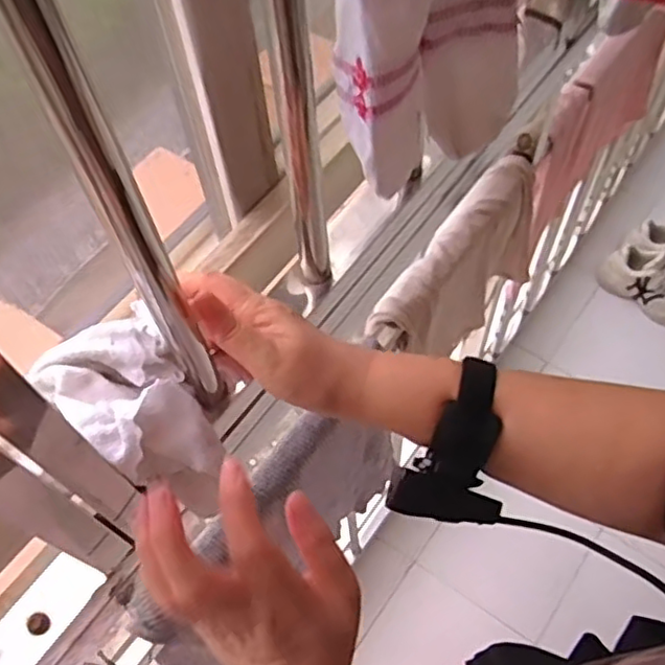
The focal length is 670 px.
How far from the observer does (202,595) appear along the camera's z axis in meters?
0.285

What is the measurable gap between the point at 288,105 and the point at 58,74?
0.160 m

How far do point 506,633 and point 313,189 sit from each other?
1209mm

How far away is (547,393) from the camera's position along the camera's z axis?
391mm

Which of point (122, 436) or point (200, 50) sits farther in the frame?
point (200, 50)

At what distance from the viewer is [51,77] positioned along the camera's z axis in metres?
0.252

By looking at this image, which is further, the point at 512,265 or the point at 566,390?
the point at 512,265

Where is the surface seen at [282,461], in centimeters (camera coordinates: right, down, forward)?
(-4.8, 12.7, 64.8)

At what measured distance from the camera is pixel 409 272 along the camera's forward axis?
762 millimetres

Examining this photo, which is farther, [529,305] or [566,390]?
[529,305]

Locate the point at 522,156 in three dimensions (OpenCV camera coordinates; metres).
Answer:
(0.227, -0.206, 0.828)

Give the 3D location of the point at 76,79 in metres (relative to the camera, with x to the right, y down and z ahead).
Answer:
(-0.092, -0.090, 0.260)

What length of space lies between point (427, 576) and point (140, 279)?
4.087ft

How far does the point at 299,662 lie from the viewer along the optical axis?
31.5 cm

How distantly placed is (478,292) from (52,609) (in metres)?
0.612

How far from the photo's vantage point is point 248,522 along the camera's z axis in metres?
0.297

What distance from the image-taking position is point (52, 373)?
0.410m

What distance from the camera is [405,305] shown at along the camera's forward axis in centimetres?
72.8

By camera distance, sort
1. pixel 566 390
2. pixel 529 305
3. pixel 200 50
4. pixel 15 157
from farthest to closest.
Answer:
pixel 529 305, pixel 200 50, pixel 566 390, pixel 15 157

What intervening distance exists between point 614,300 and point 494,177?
105.0 centimetres

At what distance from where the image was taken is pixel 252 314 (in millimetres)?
404

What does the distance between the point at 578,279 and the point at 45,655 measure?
160.9 centimetres

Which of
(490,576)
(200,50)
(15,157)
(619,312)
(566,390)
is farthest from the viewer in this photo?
(619,312)
